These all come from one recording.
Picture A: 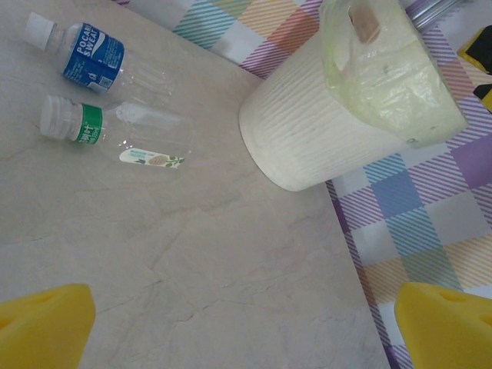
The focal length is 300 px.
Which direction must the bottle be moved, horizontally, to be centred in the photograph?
Right.
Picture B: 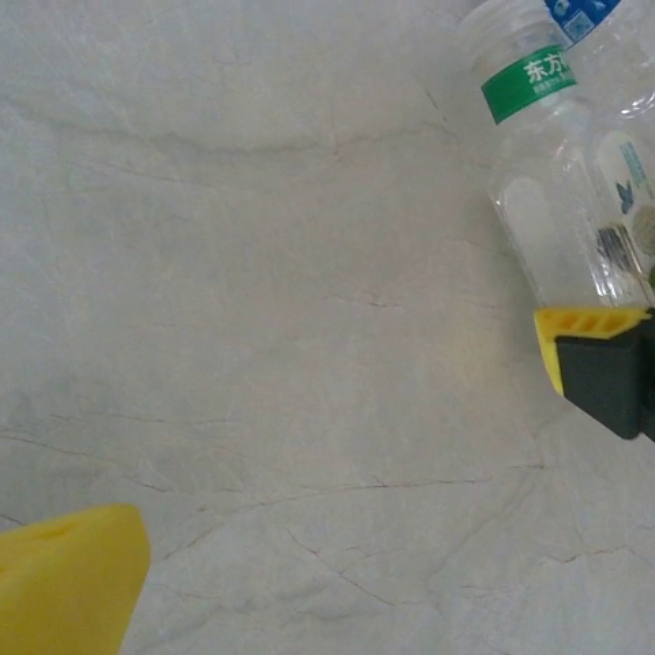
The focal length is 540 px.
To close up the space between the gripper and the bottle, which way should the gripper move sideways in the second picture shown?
Right.
